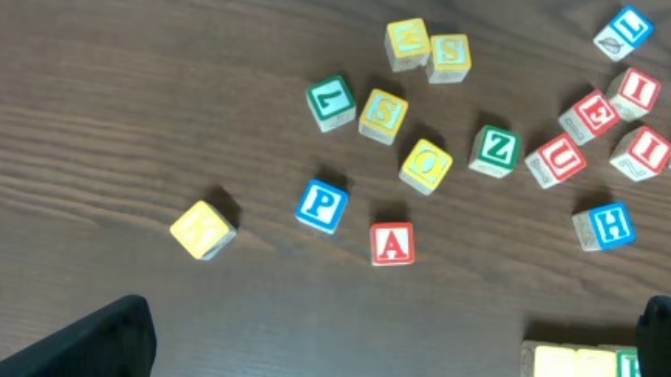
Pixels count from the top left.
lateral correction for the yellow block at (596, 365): right
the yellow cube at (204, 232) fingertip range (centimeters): 28.7
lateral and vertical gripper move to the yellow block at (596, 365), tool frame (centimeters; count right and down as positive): (14.4, 22.0)
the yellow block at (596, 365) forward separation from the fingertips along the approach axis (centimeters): 17.8
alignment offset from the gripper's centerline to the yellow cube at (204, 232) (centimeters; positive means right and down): (-13.0, 13.5)
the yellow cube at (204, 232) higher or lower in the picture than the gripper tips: higher
